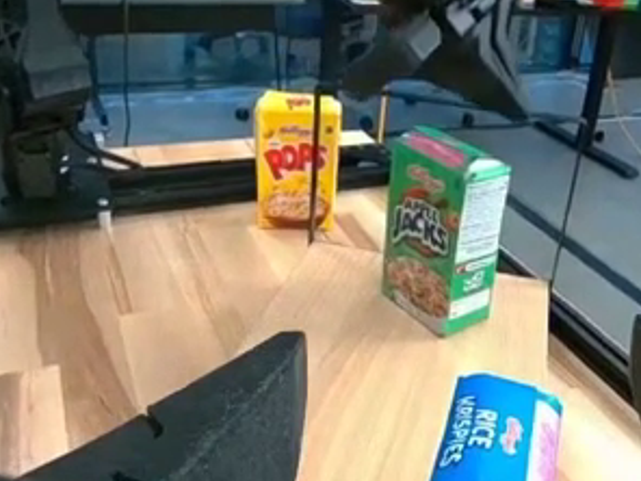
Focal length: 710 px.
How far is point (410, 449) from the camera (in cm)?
38.5
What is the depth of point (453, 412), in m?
0.23
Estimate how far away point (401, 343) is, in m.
0.47
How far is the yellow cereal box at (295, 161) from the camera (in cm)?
71.0
